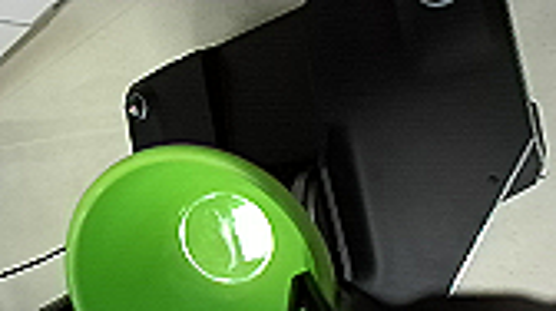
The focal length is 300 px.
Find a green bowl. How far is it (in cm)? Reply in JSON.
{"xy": [193, 236], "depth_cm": 17.2}
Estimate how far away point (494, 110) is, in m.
0.33
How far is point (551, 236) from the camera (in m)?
0.56
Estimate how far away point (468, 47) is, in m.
0.34
